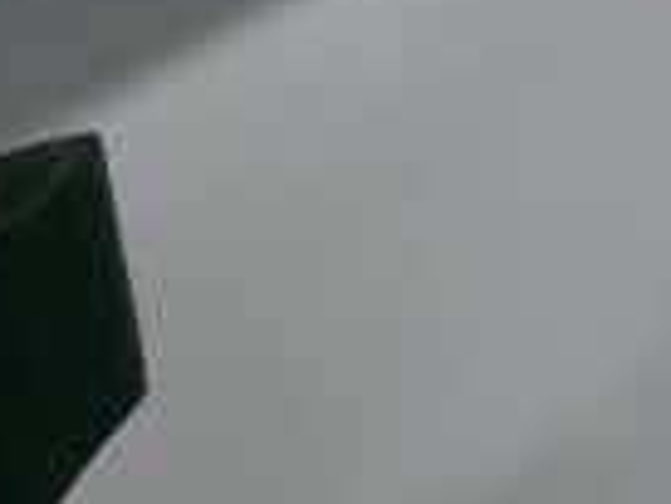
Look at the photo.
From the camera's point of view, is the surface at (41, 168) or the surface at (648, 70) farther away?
surface at (648, 70)
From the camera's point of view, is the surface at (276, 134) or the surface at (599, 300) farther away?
surface at (276, 134)
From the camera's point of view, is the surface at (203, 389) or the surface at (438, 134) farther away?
surface at (438, 134)
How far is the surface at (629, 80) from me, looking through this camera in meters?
0.200
